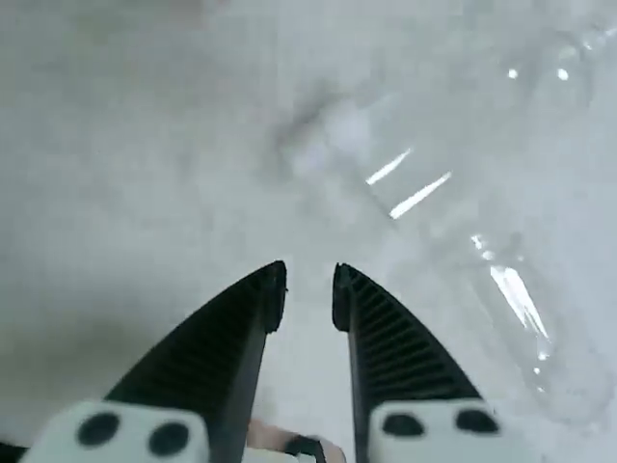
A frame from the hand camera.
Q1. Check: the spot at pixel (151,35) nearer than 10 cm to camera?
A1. No

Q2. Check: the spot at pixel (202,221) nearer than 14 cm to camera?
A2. No

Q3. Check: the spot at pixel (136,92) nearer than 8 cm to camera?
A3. No

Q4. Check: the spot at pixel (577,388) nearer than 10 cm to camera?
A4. No

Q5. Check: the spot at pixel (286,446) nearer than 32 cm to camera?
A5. Yes

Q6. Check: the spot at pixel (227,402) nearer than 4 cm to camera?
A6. No

